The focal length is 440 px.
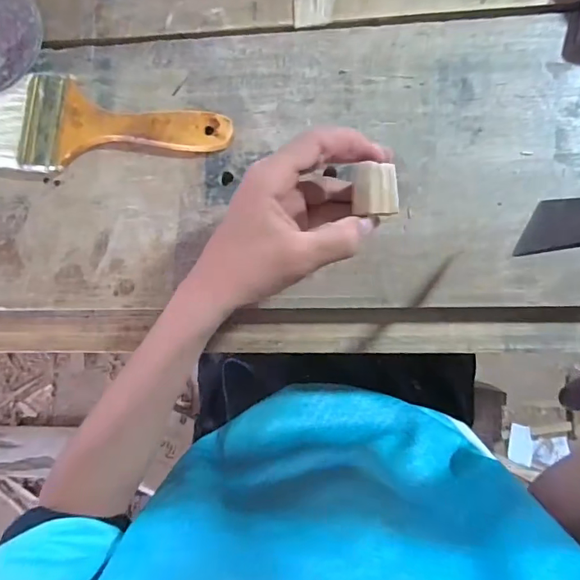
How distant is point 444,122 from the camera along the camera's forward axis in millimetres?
301

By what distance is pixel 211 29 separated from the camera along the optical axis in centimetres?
31.2

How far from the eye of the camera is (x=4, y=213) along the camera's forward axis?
1.027 ft

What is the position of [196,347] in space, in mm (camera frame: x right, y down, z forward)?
(-55, 33, 262)

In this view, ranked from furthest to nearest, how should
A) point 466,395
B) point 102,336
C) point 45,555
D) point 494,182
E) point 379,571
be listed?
point 466,395 > point 102,336 > point 494,182 > point 45,555 > point 379,571

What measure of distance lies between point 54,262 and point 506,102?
13.27 inches

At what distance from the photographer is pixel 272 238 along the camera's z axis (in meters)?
0.22

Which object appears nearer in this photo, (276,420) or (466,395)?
(276,420)

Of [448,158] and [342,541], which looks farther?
[448,158]

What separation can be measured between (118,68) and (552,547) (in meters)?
0.40

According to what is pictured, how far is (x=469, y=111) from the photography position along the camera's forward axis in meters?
0.30

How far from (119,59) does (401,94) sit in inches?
8.41

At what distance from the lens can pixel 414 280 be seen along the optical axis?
0.30 metres

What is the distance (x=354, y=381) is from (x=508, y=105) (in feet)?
1.11

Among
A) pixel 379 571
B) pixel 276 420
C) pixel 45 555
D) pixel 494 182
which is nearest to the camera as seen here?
pixel 379 571

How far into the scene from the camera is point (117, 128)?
11.90 inches

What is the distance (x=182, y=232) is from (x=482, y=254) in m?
0.20

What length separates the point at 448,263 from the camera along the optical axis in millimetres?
300

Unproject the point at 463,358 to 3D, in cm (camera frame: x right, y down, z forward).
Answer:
(18.8, 7.1, 50.5)

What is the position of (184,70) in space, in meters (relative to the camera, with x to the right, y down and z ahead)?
(-0.080, -0.166, 0.312)

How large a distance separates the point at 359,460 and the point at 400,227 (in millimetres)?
158

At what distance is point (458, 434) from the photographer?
1.209 ft

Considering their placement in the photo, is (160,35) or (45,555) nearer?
(45,555)
